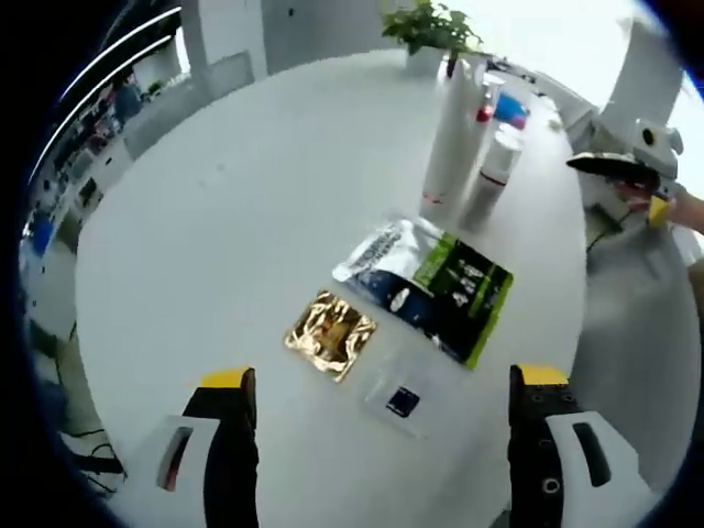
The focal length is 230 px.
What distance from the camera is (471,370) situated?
18.4 centimetres

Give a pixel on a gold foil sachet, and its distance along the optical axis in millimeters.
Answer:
[329,334], 196 millimeters

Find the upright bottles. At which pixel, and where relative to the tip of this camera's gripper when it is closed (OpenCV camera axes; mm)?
(453, 139), offset (69, -160, 41)

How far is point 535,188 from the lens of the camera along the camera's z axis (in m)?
0.32

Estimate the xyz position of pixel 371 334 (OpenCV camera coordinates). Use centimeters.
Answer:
(-0.3, 5.6, 19.8)

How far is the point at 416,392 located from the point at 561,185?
0.47m

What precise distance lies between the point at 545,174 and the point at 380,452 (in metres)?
0.52

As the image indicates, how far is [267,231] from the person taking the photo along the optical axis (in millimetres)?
247

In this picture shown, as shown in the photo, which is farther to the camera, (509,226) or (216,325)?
(509,226)

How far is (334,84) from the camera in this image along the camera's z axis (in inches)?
20.50

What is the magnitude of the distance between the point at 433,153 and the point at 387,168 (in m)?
0.13

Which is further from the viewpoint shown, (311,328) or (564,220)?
(564,220)

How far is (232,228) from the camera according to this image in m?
0.25

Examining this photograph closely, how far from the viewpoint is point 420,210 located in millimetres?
259

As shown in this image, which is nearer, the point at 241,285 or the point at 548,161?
the point at 241,285

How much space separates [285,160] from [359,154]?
11.6cm

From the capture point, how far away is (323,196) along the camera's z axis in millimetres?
275

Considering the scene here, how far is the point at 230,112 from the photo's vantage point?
450 millimetres

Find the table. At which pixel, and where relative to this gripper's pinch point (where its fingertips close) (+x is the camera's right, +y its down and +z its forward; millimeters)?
(219, 197), offset (-227, -158, 152)

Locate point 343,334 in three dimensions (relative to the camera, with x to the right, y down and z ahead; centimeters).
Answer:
(-2.7, 5.6, 19.6)
